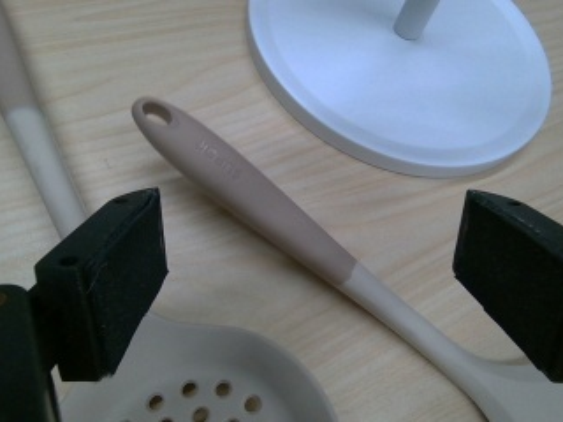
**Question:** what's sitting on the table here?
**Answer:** Two beige kitchen utensils, one with holes in its head, and a white base with a post.

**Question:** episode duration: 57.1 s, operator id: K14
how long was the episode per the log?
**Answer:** The episode lasted 57.1 s.

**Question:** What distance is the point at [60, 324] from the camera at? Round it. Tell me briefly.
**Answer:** That's 3 inches.

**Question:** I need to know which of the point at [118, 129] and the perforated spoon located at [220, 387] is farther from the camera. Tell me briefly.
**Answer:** It would be the point at [118, 129].

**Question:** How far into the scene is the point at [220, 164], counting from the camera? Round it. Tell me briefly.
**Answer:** It's roughly 6 inches from the lens.

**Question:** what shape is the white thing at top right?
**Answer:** It's a flat round disc with a post coming up from it.

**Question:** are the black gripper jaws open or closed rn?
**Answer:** Open

